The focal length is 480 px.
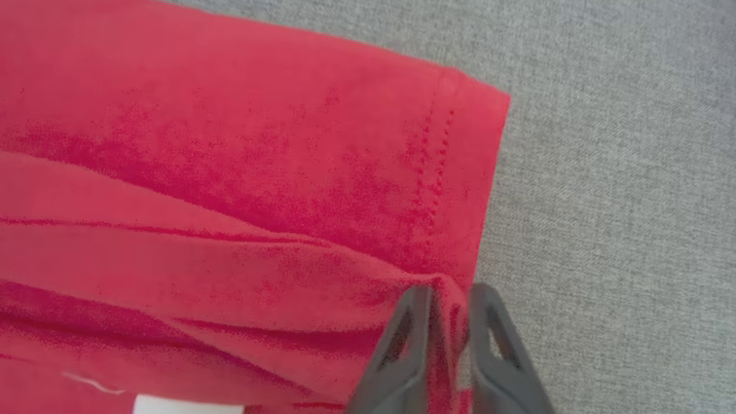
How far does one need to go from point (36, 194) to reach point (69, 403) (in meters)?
0.05

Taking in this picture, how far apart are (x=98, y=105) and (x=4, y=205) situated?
0.104 ft

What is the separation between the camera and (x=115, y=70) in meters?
0.14

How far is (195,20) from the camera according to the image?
0.468ft

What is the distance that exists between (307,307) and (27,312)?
70 millimetres

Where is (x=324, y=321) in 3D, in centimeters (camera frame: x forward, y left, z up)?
(11.2, 1.0, -2.7)

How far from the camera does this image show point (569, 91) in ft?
0.51

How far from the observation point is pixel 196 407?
0.397ft

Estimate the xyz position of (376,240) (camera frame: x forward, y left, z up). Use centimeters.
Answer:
(12.2, -0.2, -0.8)

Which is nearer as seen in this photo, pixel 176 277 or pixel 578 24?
pixel 176 277

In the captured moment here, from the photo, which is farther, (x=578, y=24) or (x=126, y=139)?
(x=578, y=24)

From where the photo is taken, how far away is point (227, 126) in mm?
132

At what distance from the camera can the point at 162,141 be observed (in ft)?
0.44

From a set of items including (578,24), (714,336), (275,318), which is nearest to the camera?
(275,318)

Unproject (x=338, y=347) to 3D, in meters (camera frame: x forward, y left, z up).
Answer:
(0.114, 0.007, -0.033)

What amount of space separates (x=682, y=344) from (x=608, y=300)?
0.03m

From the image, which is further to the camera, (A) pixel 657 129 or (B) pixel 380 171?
(A) pixel 657 129

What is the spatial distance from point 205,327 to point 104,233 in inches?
1.15

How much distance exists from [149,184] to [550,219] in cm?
10.9

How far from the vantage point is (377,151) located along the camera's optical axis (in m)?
0.12

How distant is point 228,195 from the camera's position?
130mm

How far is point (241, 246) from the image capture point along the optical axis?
114mm

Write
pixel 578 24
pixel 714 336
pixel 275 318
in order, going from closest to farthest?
pixel 275 318 → pixel 714 336 → pixel 578 24
